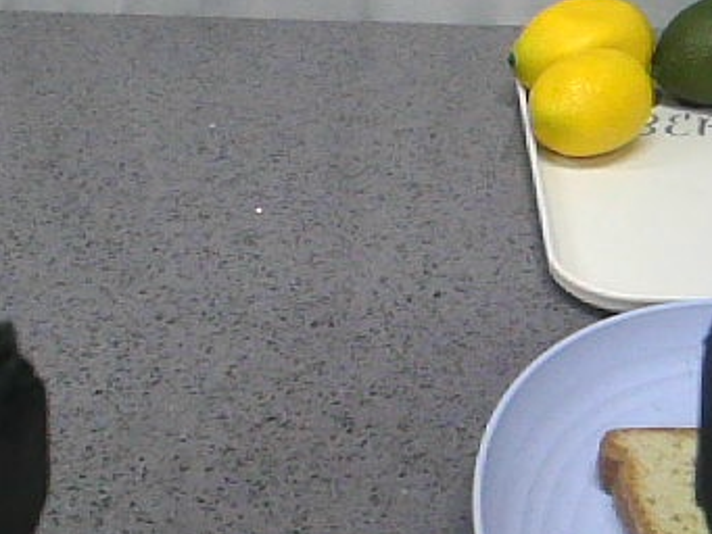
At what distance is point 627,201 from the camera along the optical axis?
0.514 metres

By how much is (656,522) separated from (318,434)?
12.4cm

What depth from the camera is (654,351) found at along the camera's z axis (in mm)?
385

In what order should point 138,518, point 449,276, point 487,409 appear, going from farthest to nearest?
point 449,276 → point 487,409 → point 138,518

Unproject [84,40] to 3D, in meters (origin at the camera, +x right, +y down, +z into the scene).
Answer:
(-0.187, -0.157, 0.707)

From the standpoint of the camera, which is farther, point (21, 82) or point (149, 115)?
point (21, 82)

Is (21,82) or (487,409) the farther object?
(21,82)

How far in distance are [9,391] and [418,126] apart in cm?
51.5

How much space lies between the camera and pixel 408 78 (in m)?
0.652

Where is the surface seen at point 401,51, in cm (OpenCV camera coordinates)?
(3.1, -14.8, 69.3)

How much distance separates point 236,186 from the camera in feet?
1.748

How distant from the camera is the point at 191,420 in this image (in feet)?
1.268

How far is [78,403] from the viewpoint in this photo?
0.395m

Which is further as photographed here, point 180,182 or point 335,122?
point 335,122

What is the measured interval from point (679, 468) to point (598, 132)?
9.40 inches

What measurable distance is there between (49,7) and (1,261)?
13.16 inches

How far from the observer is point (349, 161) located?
0.556 metres

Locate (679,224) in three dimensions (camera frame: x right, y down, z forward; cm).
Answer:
(15.8, -2.1, 49.5)

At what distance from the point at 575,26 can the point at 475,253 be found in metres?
0.175

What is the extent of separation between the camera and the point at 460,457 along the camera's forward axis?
1.210 feet

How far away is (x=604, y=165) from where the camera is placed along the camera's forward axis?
54.6 centimetres

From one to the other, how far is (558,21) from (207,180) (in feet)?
0.725

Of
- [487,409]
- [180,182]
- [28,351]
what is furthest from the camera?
[180,182]
